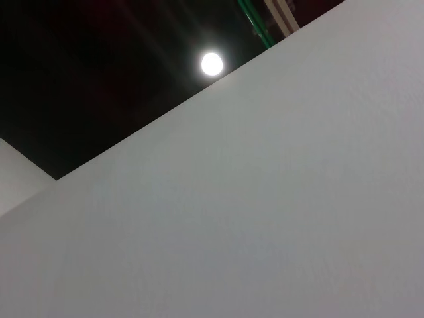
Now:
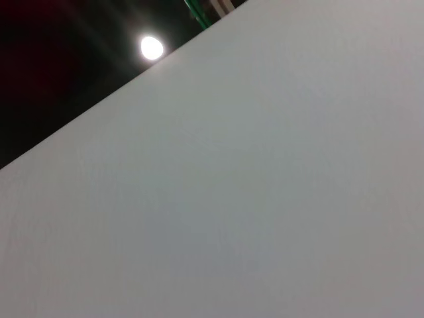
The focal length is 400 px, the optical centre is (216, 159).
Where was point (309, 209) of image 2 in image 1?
[387, 242]
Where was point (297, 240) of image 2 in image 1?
[372, 276]
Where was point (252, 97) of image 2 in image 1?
[320, 117]
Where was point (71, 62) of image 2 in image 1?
[136, 77]
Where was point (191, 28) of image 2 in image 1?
[253, 46]
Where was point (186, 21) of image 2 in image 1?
[248, 38]
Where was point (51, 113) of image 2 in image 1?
[115, 124]
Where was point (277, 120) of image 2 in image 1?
[350, 142]
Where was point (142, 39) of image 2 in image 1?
[204, 55]
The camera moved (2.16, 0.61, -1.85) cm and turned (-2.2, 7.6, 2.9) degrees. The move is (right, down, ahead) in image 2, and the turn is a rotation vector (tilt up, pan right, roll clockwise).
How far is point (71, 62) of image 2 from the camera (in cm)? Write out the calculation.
Same point in image 1: (136, 77)
Lens distortion: small
Without the rotation = (136, 77) rotated by (2.2, -7.6, -2.9) degrees = (73, 63)
Shift in x = 73 - 71 = 2 px, too small to triangulate
Depth ≈ 365.3 cm
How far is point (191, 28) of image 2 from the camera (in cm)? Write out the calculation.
Same point in image 1: (253, 46)
Lens distortion: small
Without the rotation = (253, 46) rotated by (2.2, -7.6, -2.9) degrees = (194, 29)
Shift in x = 194 - 191 = 3 px, too small to triangulate
Depth ≈ 365.6 cm
